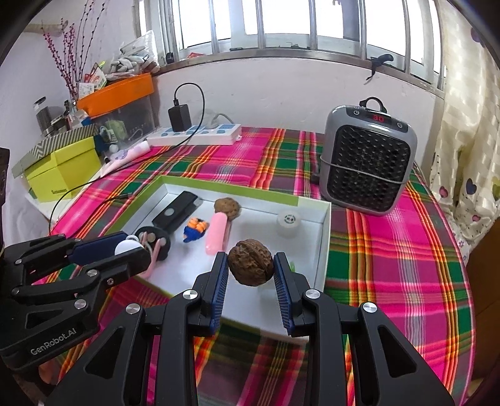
Q1. Held up as a printed transparency and seen from its printed side, which side of the dark walnut at column 250, row 261 would the grey heater at column 368, row 147 be on, right or left?
a) right b) left
A1. a)

Q2. If the dark walnut at column 250, row 261 were put where the grey heater at column 368, row 147 is and the grey heater at column 368, row 147 where the dark walnut at column 250, row 261 is, would the grey heater at column 368, row 147 be moving toward the camera?
a) yes b) no
A2. a)

Q3. In pixel coordinates, is x of the grey heater at column 368, row 147 minus x of the dark walnut at column 250, row 261 positive or negative?
a) negative b) positive
A3. b)

